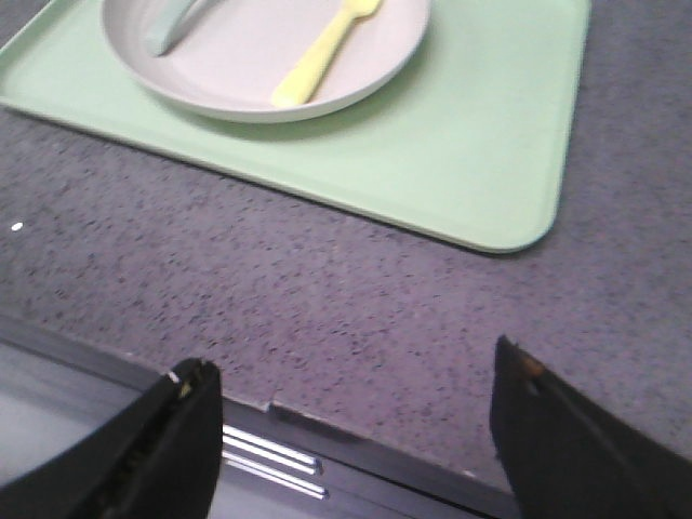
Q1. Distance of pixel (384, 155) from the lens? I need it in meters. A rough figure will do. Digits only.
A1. 0.33

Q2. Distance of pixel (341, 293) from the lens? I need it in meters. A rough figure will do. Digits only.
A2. 0.29

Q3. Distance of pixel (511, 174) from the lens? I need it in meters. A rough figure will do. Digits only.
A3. 0.32

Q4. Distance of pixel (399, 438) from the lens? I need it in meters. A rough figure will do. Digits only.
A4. 0.25

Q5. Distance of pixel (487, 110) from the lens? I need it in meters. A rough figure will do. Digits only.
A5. 0.35

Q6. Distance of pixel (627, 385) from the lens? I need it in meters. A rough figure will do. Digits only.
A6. 0.26

